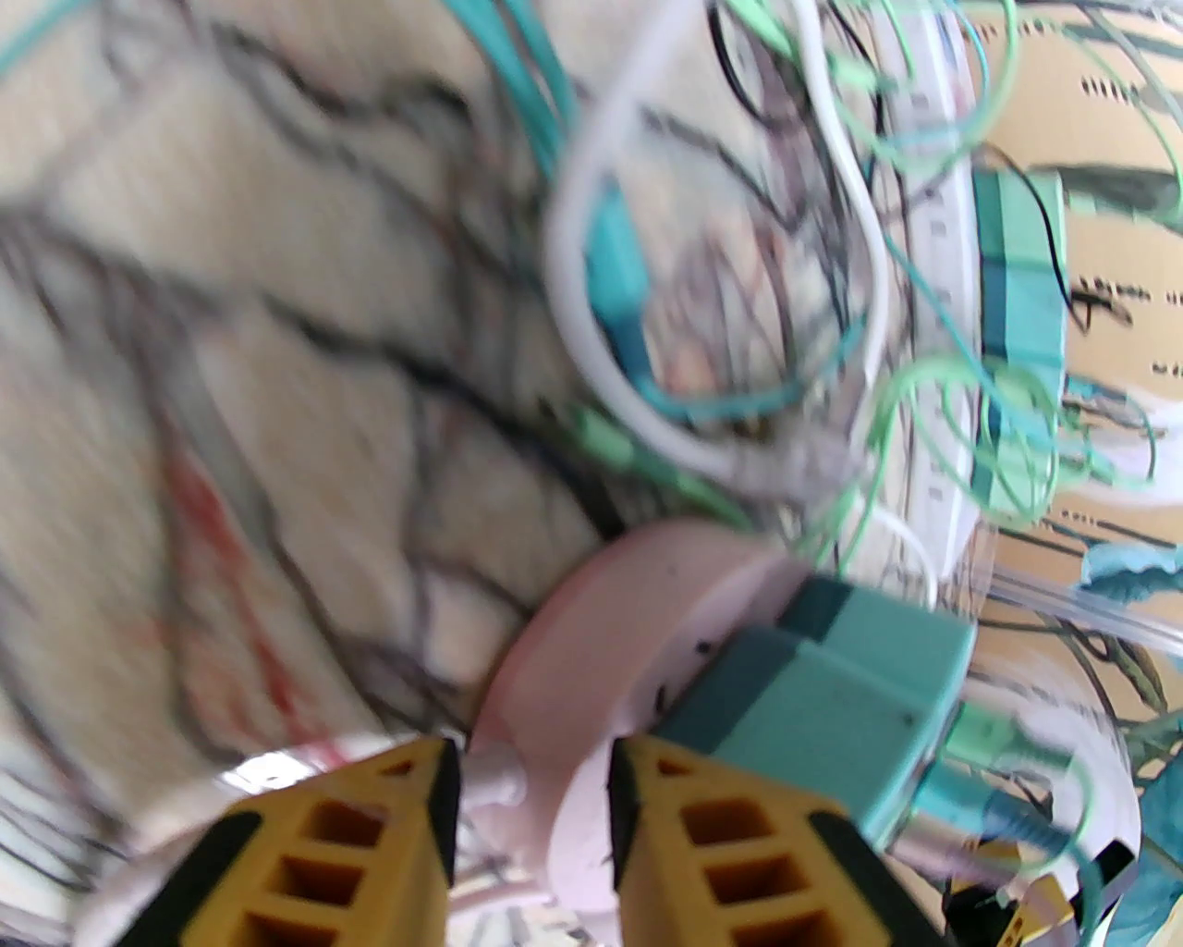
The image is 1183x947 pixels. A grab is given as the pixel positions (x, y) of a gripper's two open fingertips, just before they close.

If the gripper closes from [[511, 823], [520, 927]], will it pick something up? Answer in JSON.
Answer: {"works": true}

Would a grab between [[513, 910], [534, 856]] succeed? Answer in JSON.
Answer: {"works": true}

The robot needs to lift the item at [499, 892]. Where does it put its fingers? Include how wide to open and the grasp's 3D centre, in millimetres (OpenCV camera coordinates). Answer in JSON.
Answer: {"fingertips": [[468, 843], [551, 905]], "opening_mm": 60, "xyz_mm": [-6, 113, 135]}

